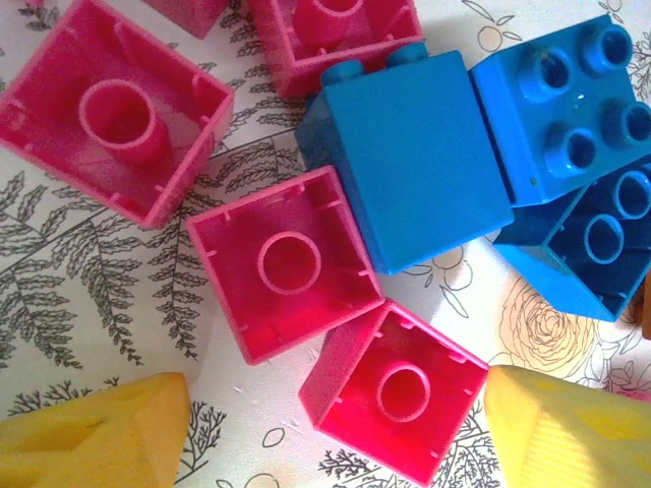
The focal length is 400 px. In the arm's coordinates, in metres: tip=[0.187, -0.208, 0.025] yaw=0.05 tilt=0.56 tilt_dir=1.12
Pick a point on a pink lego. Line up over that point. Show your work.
Pink lego: pixel (392, 388)
Where the gripper would land: (336, 389)
Offset right in the picture ~ 0.013 m
Offset up in the picture ~ 0.000 m
Picture right, in the arm's axes = (cos(yaw), sin(yaw)) = (cos(0.05), sin(0.05)) = (0.999, 0.050)
Picture up, in the arm's axes = (-sin(yaw), cos(yaw)) = (-0.050, 0.999)
Move = offset right * picture right + offset up * picture up = 0.013 * (0.999, 0.050) + 0.000 * (-0.050, 0.999) = (0.013, 0.001) m
Target = tip + move = (0.187, -0.208) + (0.013, 0.001) = (0.200, -0.207) m
Distance to move = sqrt(0.013**2 + 0.001**2) = 0.013 m
Lined up before moving (within 0.02 m)? 0.013 < 0.02, so yes
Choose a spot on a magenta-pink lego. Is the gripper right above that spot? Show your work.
Magenta-pink lego: pixel (105, 109)
Where the gripper would land: (336, 389)
Offset right in the picture ~ -0.048 m
Offset up in the picture ~ 0.061 m
Picture right, in the arm's axes = (cos(yaw), sin(yaw)) = (cos(0.05), sin(0.05)) = (0.999, 0.050)
Picture up, in the arm's axes = (-sin(yaw), cos(yaw)) = (-0.050, 0.999)
Move = offset right * picture right + offset up * picture up = -0.048 * (0.999, 0.050) + 0.061 * (-0.050, 0.999) = (-0.051, 0.059) m
Target = tip + move = (0.187, -0.208) + (-0.051, 0.059) = (0.136, -0.149) m
Distance to move = sqrt((-0.051)**2 + 0.059**2) = 0.078 m
Lined up (within 0.02 m)? 0.078 >= 0.02, so no
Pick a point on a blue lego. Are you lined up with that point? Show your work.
Blue lego: pixel (566, 119)
Where the gripper would land: (336, 389)
Offset right in the picture ~ 0.041 m
Offset up in the picture ~ 0.059 m
Picture right, in the arm's axes = (cos(yaw), sin(yaw)) = (cos(0.05), sin(0.05)) = (0.999, 0.050)
Picture up, in the arm's axes = (-sin(yaw), cos(yaw)) = (-0.050, 0.999)
Move = offset right * picture right + offset up * picture up = 0.041 * (0.999, 0.050) + 0.059 * (-0.050, 0.999) = (0.038, 0.061) m
Target = tip + move = (0.187, -0.208) + (0.038, 0.061) = (0.225, -0.147) m
Distance to move = sqrt(0.038**2 + 0.061**2) = 0.072 m
Lined up (within 0.02 m)? 0.072 >= 0.02, so no
